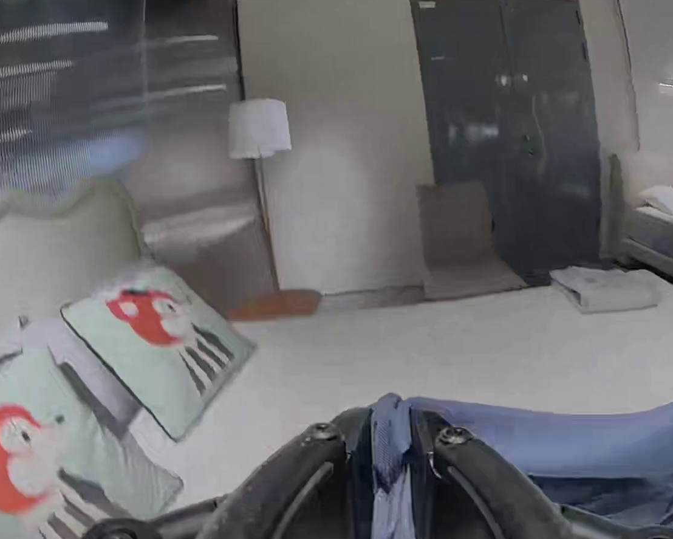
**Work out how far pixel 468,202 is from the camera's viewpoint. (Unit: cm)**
168.5cm.

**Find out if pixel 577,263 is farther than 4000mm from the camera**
No.

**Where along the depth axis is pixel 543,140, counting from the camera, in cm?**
224.0cm.

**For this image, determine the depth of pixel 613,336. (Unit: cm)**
67.1cm.

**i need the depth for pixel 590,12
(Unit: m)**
1.796m.

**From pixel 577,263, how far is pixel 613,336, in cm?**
228.3cm.

